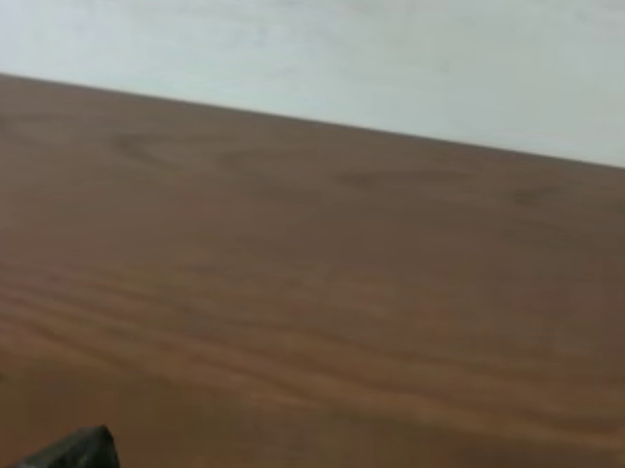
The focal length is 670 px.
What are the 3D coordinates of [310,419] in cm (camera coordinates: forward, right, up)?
(32.1, 0.0, -8.7)

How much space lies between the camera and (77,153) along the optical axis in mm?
558

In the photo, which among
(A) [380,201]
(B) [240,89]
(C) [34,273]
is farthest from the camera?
(B) [240,89]

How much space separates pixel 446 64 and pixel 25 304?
0.363 metres

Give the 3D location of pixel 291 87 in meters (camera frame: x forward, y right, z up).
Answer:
(0.617, -0.016, 0.132)

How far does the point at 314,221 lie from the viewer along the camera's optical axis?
18.73 inches

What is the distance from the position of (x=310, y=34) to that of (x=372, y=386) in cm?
35.5

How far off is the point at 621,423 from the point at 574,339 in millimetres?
65

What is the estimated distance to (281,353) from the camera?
1.186ft

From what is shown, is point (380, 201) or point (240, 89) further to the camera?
point (240, 89)

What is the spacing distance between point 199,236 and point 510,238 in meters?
0.211

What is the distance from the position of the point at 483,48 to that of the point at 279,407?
1.182ft

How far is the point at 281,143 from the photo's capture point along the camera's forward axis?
0.582 meters

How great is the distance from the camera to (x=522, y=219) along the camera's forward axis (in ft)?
1.578

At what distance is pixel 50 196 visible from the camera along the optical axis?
0.500 meters

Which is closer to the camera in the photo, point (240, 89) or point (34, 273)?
point (34, 273)

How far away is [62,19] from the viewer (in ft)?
2.149

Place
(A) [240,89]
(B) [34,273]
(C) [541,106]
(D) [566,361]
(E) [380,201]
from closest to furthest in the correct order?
1. (D) [566,361]
2. (B) [34,273]
3. (E) [380,201]
4. (C) [541,106]
5. (A) [240,89]

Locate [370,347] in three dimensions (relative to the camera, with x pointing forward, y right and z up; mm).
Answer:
(363, 32, -61)

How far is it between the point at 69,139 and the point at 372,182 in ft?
0.807

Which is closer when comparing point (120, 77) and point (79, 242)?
point (79, 242)

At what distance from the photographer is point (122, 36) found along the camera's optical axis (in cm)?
64.4

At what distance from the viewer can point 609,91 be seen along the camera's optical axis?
529 millimetres
